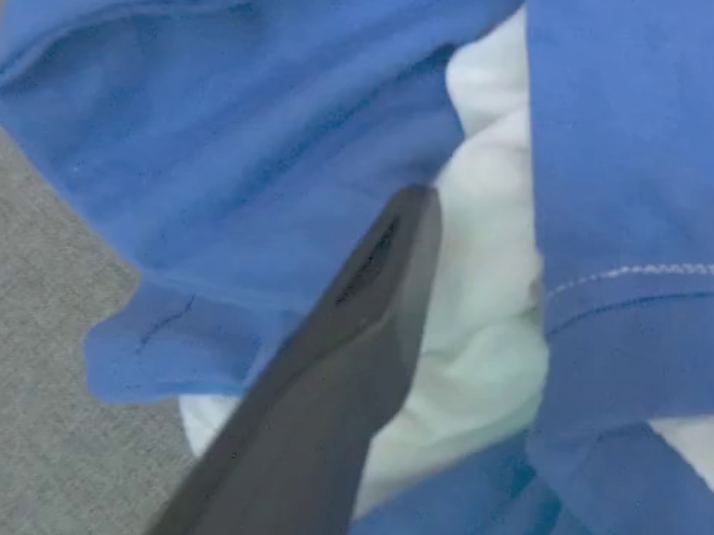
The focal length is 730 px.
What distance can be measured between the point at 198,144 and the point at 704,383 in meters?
0.093

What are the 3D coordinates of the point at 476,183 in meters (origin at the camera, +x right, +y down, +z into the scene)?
(0.019, -0.014, 0.118)

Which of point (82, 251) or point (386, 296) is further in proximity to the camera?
point (82, 251)

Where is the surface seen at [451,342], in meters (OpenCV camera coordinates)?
(0.015, 0.012, 0.122)

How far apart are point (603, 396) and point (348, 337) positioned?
4.3cm

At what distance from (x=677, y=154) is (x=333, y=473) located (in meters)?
0.071

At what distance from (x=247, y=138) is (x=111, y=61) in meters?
0.024

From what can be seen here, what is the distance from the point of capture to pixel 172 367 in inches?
5.91

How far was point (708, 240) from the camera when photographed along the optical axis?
10.6 centimetres

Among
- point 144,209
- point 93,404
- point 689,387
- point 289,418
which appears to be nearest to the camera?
point 289,418

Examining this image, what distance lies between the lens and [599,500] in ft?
0.344

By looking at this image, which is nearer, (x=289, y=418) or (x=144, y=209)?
(x=289, y=418)

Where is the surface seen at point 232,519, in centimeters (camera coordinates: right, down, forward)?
(-1.0, 2.1, 7.1)

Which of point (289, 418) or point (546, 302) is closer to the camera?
point (289, 418)

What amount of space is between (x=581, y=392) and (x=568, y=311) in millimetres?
12

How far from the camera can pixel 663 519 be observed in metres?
0.104

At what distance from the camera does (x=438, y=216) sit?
0.109 metres

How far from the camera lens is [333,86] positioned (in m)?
0.131

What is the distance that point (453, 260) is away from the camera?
120mm

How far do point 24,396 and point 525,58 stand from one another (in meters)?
0.150

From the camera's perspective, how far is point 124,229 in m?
0.134

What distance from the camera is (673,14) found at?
110 millimetres

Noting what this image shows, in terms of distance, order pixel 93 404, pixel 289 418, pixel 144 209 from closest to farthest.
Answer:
pixel 289 418, pixel 144 209, pixel 93 404
